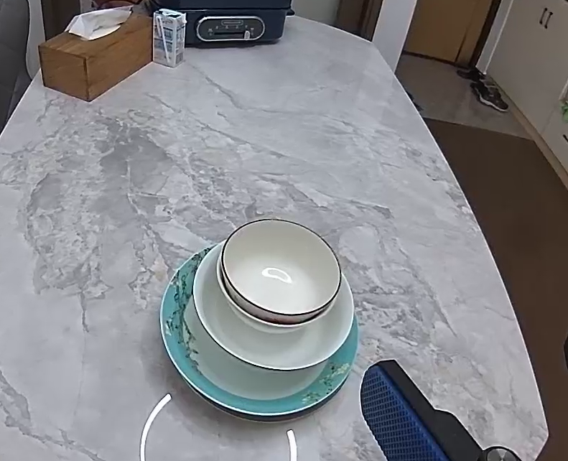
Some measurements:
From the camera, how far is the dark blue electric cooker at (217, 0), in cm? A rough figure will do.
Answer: 84 cm
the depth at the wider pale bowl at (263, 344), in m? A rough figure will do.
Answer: 0.41 m
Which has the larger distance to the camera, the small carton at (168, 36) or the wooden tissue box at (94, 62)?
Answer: The small carton
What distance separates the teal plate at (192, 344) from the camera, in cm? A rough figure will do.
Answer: 43 cm
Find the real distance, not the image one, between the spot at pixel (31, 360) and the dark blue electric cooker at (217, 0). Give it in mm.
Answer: 778 mm
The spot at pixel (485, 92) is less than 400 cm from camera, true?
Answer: Yes
